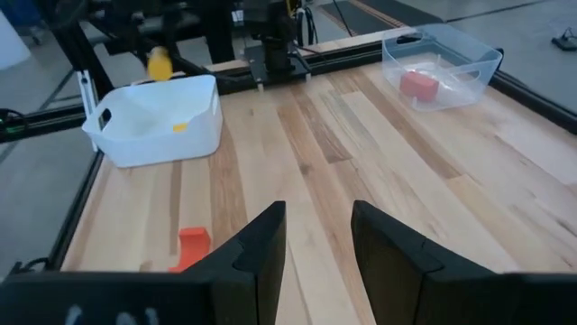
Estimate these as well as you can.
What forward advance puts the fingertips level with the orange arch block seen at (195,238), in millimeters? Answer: 184
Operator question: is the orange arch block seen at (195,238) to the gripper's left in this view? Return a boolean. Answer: True
